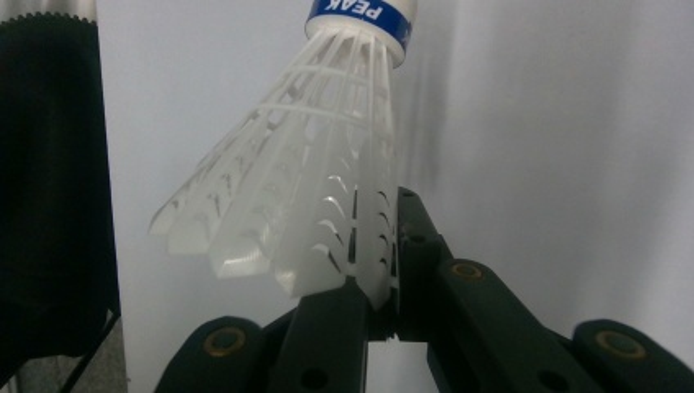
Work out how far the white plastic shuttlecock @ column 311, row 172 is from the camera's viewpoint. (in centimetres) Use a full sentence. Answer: The white plastic shuttlecock @ column 311, row 172 is at a depth of 6.4 centimetres.
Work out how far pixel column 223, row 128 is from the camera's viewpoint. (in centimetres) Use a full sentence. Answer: Pixel column 223, row 128 is at a depth of 15.6 centimetres.
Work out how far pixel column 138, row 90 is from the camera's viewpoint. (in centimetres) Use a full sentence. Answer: Pixel column 138, row 90 is at a depth of 15.7 centimetres.
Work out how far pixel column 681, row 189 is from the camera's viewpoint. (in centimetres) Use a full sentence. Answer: Pixel column 681, row 189 is at a depth of 13.8 centimetres.
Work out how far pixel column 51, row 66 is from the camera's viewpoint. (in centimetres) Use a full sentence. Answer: Pixel column 51, row 66 is at a depth of 16.7 centimetres.
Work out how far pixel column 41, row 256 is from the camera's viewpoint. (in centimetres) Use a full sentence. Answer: Pixel column 41, row 256 is at a depth of 18.4 centimetres.
